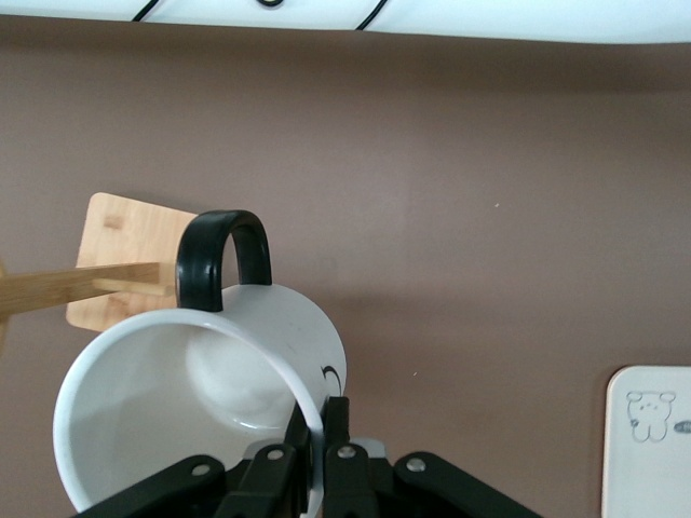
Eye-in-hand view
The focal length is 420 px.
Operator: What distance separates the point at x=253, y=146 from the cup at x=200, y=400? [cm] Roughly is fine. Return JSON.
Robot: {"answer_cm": 35}
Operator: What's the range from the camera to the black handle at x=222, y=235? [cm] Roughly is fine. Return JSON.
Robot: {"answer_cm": 16}
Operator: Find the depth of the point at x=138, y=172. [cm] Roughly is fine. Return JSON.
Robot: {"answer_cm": 49}
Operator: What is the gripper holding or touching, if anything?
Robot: The gripper is gripping the rim of a white mug with a black handle.
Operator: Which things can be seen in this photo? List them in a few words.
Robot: Mug, wooden stand, gripper, white item with animal drawing, black cords, brown surface
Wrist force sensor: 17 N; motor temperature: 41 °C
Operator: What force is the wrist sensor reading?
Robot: The wrist force sensor reads 17 N.
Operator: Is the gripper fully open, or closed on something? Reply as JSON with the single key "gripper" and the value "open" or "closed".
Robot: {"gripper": "closed"}
